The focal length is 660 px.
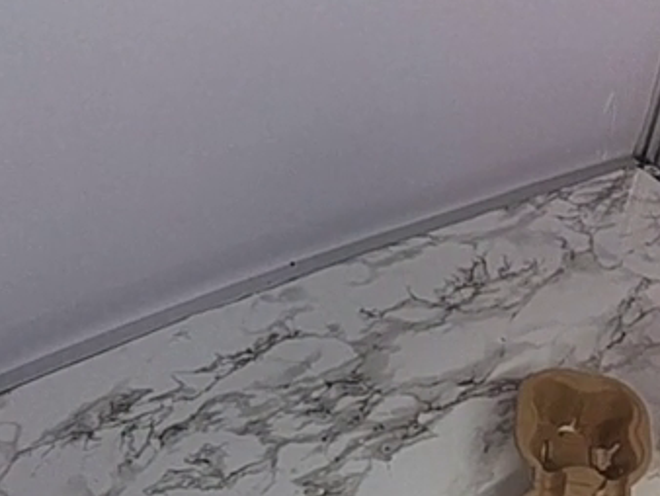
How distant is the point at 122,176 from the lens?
1.789 feet

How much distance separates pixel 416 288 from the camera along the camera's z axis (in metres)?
0.634

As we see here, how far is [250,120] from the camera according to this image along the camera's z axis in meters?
0.575

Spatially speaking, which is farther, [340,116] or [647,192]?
[647,192]

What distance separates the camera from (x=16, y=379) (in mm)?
556

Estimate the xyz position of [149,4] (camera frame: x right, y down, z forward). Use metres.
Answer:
(-0.143, -0.185, 0.475)

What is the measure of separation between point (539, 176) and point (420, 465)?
0.456 metres

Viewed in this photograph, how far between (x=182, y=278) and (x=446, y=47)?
1.111 ft

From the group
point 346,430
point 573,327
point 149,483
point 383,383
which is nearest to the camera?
point 149,483

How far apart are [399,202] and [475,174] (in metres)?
0.102

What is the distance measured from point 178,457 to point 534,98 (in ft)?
1.760

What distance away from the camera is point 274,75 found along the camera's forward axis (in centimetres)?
56.0

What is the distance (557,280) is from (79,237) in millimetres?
460

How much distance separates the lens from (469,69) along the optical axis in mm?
653

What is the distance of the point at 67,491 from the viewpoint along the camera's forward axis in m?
0.466

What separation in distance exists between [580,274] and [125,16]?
494 millimetres

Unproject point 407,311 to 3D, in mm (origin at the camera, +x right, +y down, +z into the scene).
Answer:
(72, 59, 607)

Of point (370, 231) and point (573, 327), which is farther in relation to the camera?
point (370, 231)

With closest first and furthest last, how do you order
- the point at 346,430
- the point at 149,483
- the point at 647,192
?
the point at 149,483 < the point at 346,430 < the point at 647,192

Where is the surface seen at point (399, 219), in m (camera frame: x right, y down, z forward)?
(0.076, -0.031, 0.728)

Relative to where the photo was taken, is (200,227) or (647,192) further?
(647,192)

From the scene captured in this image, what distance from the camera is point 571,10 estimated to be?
0.667 metres

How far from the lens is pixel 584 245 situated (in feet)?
2.235
